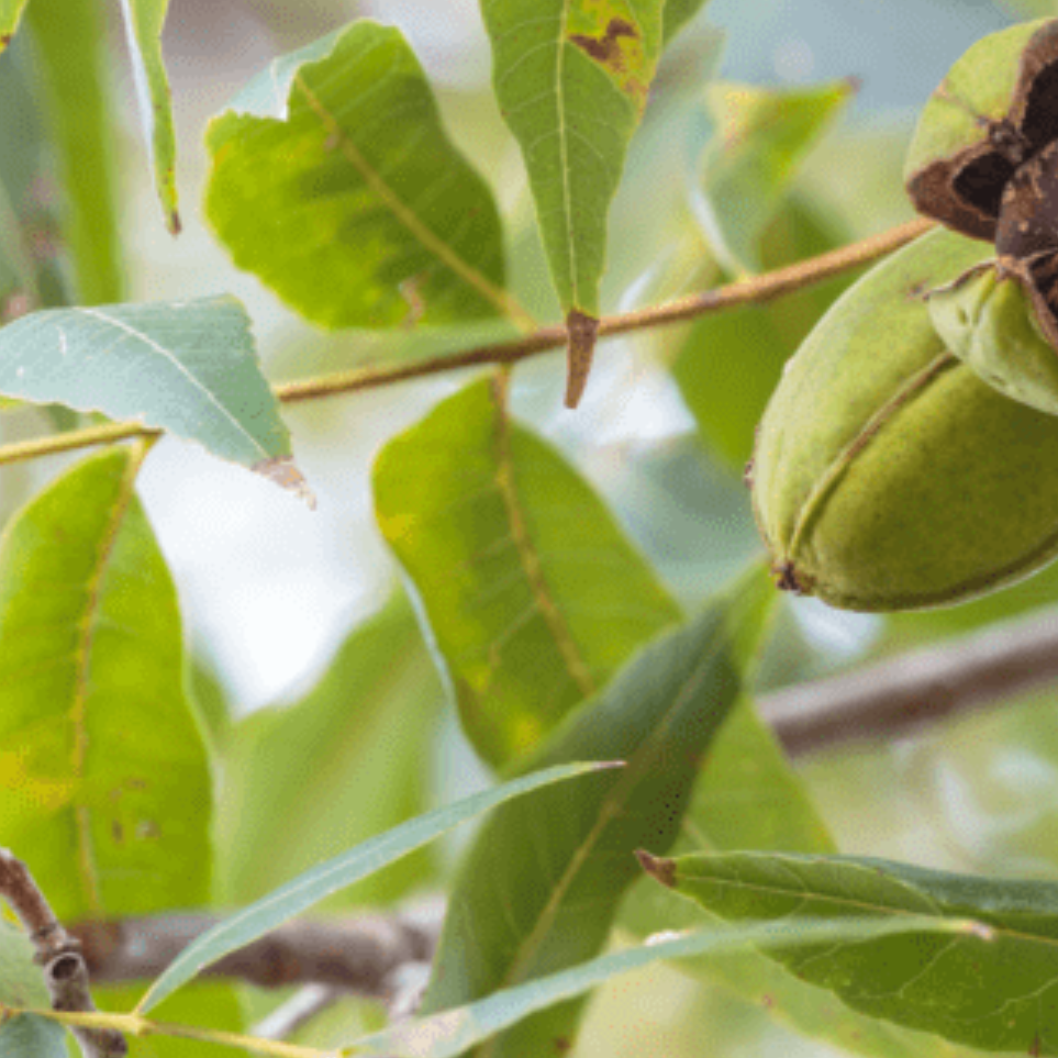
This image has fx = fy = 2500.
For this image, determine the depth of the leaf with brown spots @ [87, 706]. The leaf with brown spots @ [87, 706] sits about 326 mm away.
